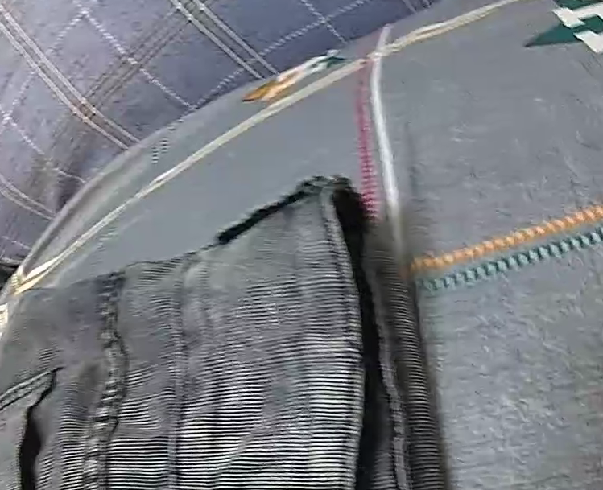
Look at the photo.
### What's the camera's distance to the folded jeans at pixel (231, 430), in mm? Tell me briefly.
It's roughly 156 millimeters from the lens.

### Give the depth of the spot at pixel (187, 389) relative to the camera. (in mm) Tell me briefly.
Looks like 175 millimeters.

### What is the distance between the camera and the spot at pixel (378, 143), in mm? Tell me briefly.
About 257 millimeters.

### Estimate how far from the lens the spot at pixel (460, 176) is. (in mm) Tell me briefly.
Close to 205 millimeters.

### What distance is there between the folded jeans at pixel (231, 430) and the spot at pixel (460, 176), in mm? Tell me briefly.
About 139 millimeters apart.

